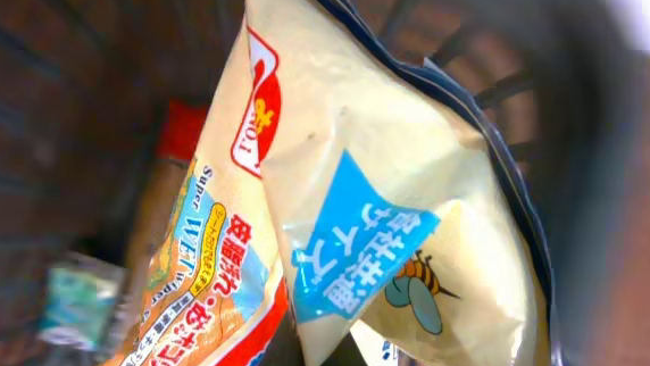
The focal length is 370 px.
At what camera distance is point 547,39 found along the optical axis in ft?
1.582

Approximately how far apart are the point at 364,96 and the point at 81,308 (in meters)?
0.317

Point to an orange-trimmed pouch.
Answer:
[207,284]

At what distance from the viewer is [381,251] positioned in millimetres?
81

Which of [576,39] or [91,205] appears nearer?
[91,205]

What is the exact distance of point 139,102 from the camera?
1.042 feet

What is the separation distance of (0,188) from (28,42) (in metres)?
0.091

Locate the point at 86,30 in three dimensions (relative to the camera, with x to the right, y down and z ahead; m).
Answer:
(-0.156, -0.100, 0.236)

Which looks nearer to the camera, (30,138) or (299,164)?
(299,164)

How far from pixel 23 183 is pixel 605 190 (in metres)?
0.595

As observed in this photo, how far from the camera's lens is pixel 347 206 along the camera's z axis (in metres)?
0.086

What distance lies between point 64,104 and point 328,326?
0.261m

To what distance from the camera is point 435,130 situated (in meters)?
0.090

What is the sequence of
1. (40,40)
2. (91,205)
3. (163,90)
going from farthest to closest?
(163,90), (91,205), (40,40)

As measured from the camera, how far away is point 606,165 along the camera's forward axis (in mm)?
470

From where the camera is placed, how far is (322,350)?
0.066 meters

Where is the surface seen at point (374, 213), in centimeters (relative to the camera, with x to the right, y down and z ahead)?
(1.1, 0.7, 8.4)

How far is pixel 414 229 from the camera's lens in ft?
0.265
